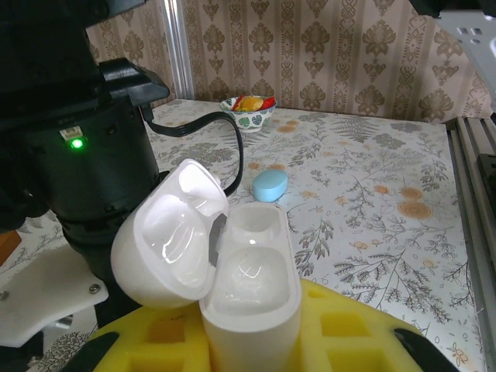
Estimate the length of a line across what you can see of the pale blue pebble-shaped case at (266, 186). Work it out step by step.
Real size ≈ 4.7 cm
Endpoints: (252, 186), (286, 186)
Apparent size = 286 - 252 = 34 px
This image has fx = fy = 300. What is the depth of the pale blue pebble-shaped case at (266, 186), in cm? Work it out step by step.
Depth = focal length · real size / apparent size = 300 · 4.7 / 34 = 41.5 cm
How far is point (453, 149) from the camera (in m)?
0.53
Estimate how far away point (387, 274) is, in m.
0.30
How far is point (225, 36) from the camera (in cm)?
80.4
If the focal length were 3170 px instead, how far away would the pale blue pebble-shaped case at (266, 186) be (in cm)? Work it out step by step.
Depth = focal length · real size / apparent size = 3170 · 4.7 / 34 = 438.2 cm
